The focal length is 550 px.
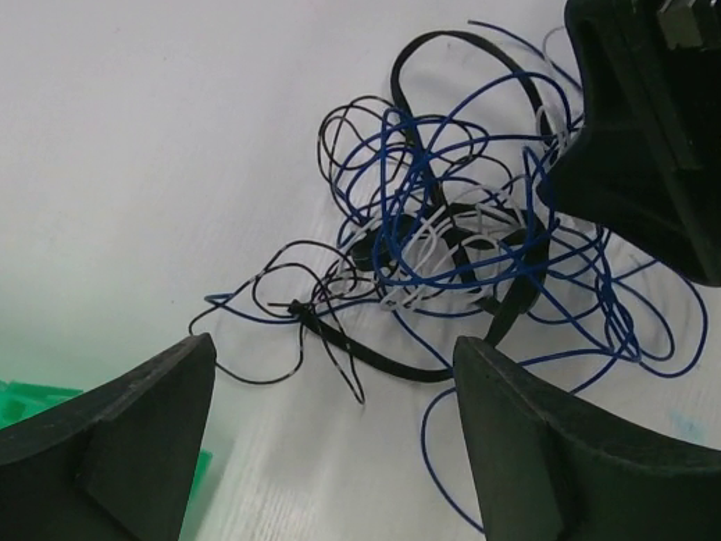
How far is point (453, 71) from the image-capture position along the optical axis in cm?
29.2

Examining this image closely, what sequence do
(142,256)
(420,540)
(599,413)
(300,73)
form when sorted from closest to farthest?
1. (599,413)
2. (420,540)
3. (142,256)
4. (300,73)

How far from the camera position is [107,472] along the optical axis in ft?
0.28

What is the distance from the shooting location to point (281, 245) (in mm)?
270

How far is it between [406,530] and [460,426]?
5.2 centimetres

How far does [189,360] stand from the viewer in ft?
0.42

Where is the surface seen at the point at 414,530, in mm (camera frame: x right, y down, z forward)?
(24, 115, 237)

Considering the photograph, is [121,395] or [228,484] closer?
[121,395]

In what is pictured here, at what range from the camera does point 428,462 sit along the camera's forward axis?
0.799 ft

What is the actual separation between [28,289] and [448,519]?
228 mm

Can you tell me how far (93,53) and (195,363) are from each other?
0.24 m

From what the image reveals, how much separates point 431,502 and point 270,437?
78 millimetres

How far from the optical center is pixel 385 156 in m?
0.28

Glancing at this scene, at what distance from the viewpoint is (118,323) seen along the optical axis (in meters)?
0.26

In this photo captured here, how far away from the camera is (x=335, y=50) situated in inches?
11.65

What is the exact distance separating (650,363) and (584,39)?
7.42 inches

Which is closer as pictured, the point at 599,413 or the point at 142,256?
the point at 599,413

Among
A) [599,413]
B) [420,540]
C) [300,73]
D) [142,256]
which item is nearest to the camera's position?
[599,413]

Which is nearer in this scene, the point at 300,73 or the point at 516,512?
the point at 516,512

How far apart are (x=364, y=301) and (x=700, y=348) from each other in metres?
0.16

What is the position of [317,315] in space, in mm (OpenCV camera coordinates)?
(-21, 21, 259)

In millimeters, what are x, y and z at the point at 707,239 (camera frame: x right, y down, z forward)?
(92, -8, 144)

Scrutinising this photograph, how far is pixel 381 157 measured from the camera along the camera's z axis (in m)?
0.28
